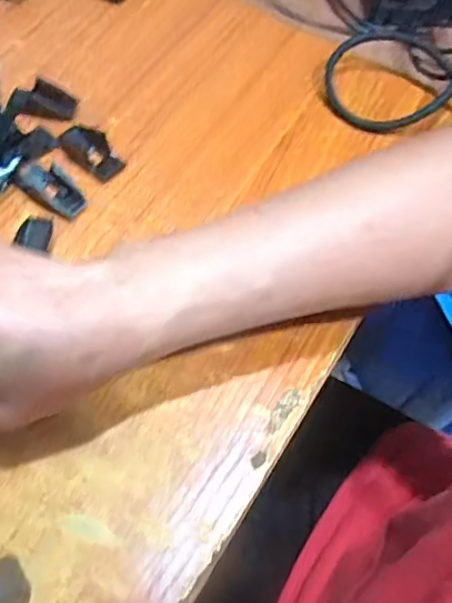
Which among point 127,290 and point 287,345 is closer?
point 127,290

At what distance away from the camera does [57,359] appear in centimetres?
22.5

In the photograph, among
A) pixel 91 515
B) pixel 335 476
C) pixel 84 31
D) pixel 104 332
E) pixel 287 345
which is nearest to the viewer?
pixel 104 332

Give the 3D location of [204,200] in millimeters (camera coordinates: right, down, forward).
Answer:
(-12, -56, 352)

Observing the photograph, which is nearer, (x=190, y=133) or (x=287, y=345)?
(x=287, y=345)

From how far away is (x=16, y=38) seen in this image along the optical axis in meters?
0.39

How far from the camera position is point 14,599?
9.17 inches

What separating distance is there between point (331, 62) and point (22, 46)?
7.50 inches

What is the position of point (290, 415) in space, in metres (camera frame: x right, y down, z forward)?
(0.030, 0.054, 0.293)

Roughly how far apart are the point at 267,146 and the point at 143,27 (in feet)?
0.39

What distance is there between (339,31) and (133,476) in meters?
0.31

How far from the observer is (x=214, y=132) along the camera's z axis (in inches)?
14.78

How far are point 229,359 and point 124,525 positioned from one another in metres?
0.09

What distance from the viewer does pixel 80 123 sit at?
1.197 ft

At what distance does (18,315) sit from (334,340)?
0.16 meters

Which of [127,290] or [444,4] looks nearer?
[127,290]

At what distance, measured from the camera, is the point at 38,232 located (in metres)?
0.33

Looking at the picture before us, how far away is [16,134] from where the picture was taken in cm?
34.9

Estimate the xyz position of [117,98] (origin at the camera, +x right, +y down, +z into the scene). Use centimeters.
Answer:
(-6.6, -12.2, 37.8)

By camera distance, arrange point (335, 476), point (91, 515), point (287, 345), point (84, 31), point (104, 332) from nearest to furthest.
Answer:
1. point (104, 332)
2. point (91, 515)
3. point (287, 345)
4. point (84, 31)
5. point (335, 476)

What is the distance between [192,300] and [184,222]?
108mm

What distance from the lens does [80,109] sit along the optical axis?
36.9cm

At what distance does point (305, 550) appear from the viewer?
453 mm
